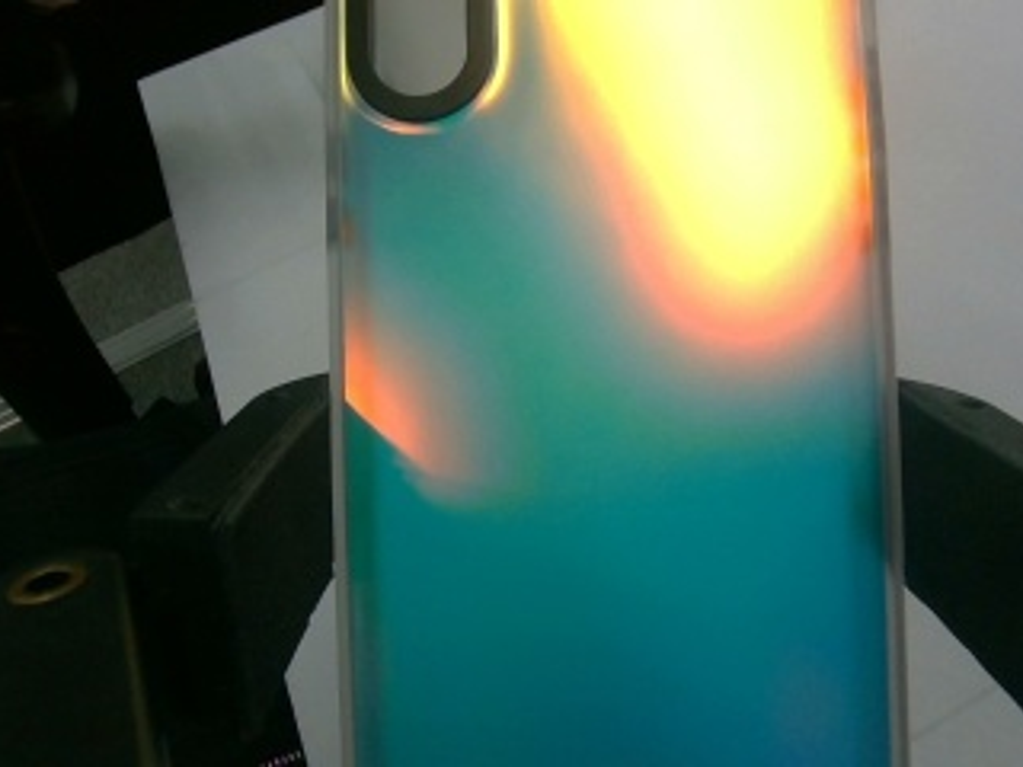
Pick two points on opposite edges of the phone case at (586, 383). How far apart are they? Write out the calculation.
Real span ~ 6.5 cm
Edge pixels: (334, 386), (893, 380)
Span in pixels = sqrt((893 - 334)**2 + (386 - 380)**2) = 559 px
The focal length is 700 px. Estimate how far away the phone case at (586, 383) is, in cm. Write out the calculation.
Distance = focal length * real span / span in pixels = 700 * 6.5 / 559 = 8.1 cm
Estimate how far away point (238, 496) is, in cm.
6.5
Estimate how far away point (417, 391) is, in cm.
7.7
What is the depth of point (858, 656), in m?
0.079
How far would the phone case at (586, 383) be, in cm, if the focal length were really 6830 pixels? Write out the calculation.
Distance = focal length * real span / span in pixels = 6830 * 6.5 / 559 = 79.4 cm
